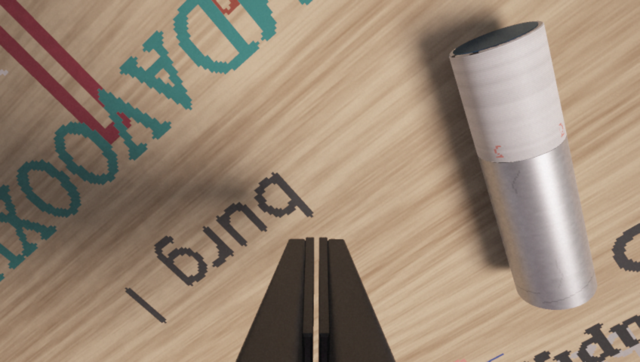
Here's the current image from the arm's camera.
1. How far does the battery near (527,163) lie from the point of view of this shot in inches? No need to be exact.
It's about 3 inches away.
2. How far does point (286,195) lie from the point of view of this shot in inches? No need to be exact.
It's about 4 inches away.
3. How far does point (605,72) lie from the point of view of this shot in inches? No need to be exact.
It's about 4 inches away.
